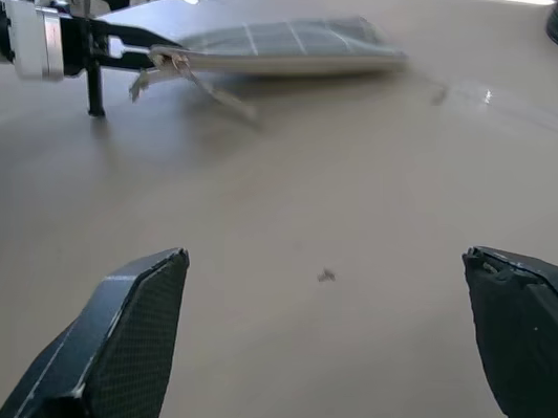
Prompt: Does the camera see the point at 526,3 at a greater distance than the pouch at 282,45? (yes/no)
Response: yes

